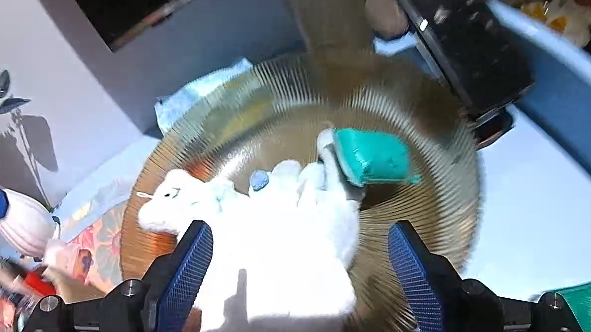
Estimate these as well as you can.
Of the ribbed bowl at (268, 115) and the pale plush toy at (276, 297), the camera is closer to the pale plush toy.
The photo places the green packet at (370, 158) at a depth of 19.6cm.
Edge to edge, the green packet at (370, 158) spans 3.6cm.
